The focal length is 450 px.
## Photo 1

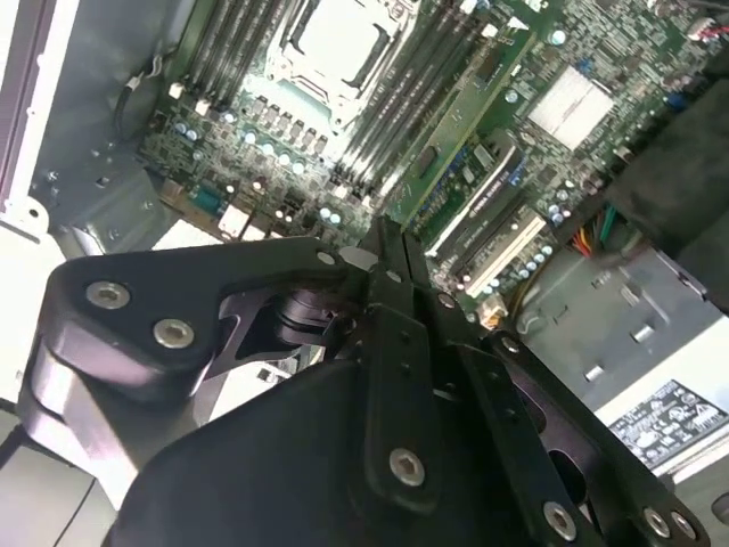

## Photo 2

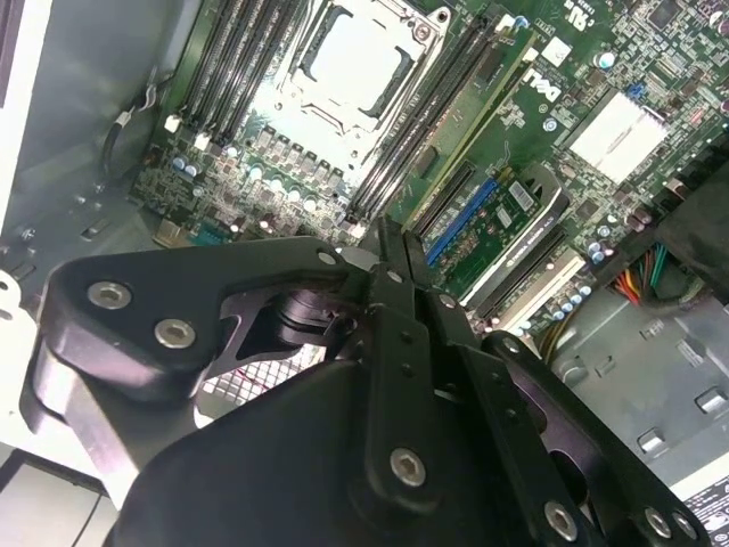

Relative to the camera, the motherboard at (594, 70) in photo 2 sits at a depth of 26.3 centimetres.
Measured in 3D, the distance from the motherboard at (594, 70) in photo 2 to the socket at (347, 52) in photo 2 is 14.5 centimetres.
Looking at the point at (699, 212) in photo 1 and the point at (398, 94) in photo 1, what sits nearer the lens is the point at (699, 212) in photo 1.
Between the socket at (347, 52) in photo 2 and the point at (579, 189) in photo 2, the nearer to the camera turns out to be the socket at (347, 52) in photo 2.
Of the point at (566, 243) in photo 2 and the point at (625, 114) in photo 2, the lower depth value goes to the point at (625, 114) in photo 2.
